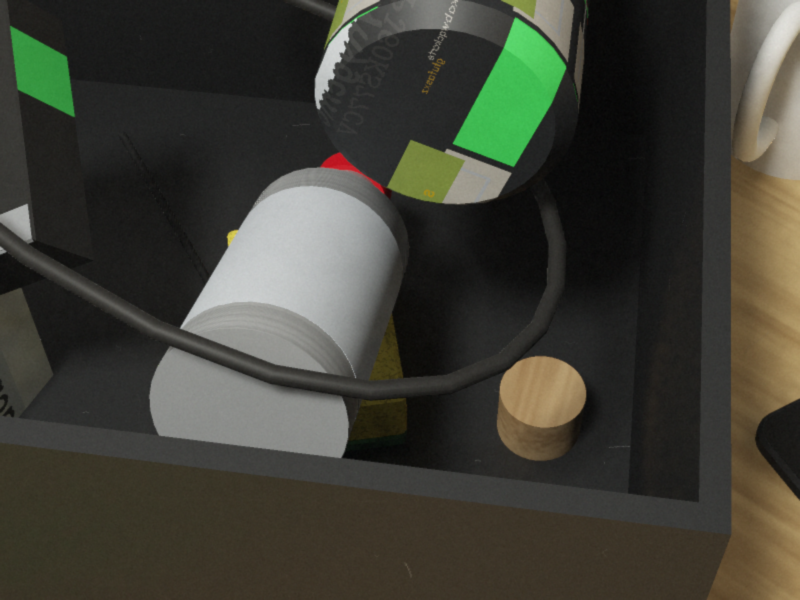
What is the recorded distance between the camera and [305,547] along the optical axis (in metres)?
0.33

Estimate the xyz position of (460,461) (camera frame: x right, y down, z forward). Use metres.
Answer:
(0.023, 0.060, 0.503)

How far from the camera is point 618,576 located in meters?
0.32

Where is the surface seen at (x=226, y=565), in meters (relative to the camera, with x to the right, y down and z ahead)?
(-0.045, 0.068, 0.347)

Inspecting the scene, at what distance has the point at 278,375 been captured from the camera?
1.217 ft

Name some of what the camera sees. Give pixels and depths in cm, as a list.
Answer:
- mug (784, 93): 56.0 cm

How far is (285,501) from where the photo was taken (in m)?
0.32

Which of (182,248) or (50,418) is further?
(182,248)

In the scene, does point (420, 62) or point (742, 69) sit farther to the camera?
point (742, 69)

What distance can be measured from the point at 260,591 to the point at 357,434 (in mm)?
142

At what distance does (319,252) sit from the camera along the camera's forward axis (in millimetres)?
418

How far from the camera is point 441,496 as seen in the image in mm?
304

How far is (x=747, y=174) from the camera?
59.6 cm

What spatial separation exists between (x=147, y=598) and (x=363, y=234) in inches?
5.40

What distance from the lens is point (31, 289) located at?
1.826 ft

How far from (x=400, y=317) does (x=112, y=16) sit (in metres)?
0.19

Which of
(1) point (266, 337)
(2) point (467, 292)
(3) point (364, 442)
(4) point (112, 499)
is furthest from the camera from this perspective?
(2) point (467, 292)
